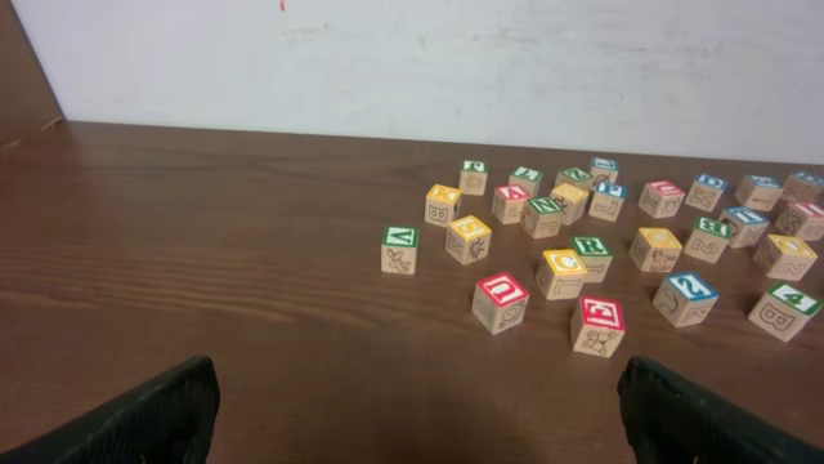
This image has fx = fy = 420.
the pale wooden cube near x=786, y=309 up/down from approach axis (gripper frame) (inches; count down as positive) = 4.8
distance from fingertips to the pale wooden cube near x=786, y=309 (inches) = 14.3
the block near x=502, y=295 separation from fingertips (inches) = 9.0
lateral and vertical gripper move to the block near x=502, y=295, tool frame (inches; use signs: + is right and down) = 2.6, 4.3
